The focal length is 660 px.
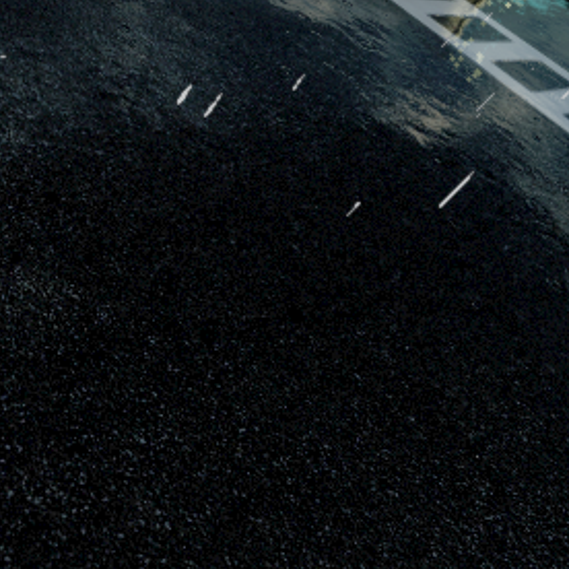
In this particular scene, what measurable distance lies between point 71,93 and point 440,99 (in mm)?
5289

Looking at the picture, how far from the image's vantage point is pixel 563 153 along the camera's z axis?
9560mm

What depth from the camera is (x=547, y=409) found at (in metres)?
5.22

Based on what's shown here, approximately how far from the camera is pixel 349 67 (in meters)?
8.46

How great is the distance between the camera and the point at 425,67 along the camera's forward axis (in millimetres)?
9719

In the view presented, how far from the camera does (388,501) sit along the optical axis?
12.6ft

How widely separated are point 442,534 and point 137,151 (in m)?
3.42

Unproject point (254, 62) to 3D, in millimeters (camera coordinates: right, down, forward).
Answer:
(-390, -2409, 7319)

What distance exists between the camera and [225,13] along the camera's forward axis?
7.98 m

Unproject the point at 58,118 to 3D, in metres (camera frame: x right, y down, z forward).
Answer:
(-1.78, -1.30, 4.95)

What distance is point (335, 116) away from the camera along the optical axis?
7239 millimetres

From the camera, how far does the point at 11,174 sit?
425 centimetres

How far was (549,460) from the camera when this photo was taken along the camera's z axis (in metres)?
4.80

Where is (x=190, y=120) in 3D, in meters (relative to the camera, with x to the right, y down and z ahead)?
(-0.87, -1.45, 5.84)
